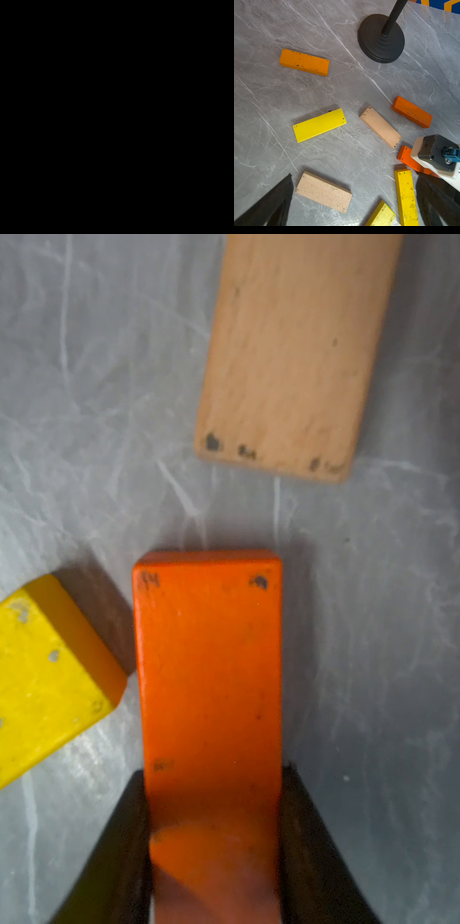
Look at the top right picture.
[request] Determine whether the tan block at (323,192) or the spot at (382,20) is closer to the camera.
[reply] tan block at (323,192)
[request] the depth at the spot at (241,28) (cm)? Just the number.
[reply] 25.5
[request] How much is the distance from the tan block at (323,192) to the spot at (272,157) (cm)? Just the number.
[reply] 10.1
